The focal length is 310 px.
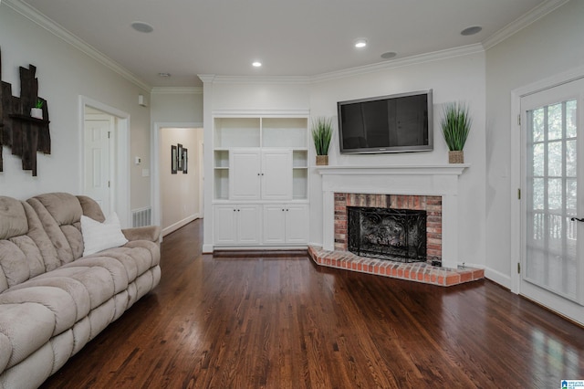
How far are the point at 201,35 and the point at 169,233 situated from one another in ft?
13.7

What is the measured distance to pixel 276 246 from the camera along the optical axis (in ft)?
16.1

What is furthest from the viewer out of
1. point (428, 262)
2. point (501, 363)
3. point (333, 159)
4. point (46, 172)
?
point (333, 159)

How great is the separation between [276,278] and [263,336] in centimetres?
133

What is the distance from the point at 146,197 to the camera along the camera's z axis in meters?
5.33

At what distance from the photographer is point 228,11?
9.45 feet

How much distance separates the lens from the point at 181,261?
437 centimetres

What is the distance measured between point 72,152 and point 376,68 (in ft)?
12.6

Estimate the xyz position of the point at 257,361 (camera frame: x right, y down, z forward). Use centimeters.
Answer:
(-22, 105, 197)

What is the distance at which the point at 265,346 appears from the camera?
2145 mm

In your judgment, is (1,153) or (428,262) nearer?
(1,153)

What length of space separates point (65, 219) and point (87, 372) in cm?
154

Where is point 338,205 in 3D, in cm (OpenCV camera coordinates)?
(66, 16, 447)

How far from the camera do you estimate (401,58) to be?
4.04 m

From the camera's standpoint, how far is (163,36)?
3.39 meters

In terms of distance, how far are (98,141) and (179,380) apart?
402 cm

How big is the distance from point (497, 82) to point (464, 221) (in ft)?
5.20

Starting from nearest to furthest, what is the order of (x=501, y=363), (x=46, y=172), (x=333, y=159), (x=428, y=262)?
(x=501, y=363), (x=46, y=172), (x=428, y=262), (x=333, y=159)

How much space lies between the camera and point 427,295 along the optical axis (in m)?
3.08

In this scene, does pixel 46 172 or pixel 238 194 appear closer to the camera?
pixel 46 172

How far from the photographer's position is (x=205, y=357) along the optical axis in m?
2.01

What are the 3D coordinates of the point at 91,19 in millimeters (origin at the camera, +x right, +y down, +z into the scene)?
(-1938, -1690, 3037)

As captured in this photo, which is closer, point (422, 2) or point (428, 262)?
point (422, 2)
